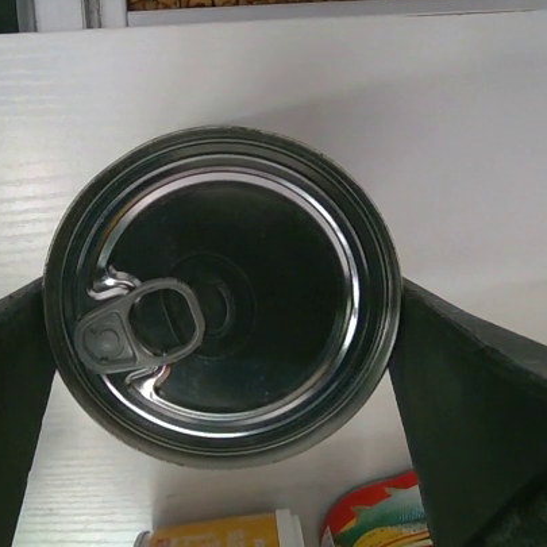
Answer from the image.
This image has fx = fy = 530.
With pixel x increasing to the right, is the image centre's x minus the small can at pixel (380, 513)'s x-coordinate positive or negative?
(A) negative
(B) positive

(A)

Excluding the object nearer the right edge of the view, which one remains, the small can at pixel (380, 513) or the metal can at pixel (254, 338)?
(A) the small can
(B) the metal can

(B)

